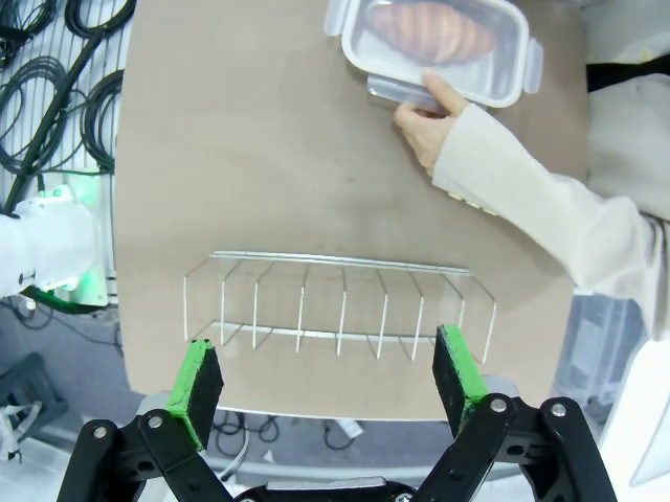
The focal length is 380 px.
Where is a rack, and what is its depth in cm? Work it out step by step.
Location: (252, 295)
Opposite edges: (335, 351), (342, 257)
Span in the image = √((342 − 335)² + (351 − 257)²) = 94 px
Real span ≈ 11.2 cm
Distance from the camera = focal length × real span / span in the image = 380 × 11.2 / 94 = 45.3 cm
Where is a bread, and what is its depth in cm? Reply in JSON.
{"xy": [431, 31], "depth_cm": 35.5}
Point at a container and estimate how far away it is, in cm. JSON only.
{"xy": [494, 77], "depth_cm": 39.0}
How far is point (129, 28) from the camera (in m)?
0.502
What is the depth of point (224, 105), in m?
0.408
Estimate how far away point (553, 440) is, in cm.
8.0
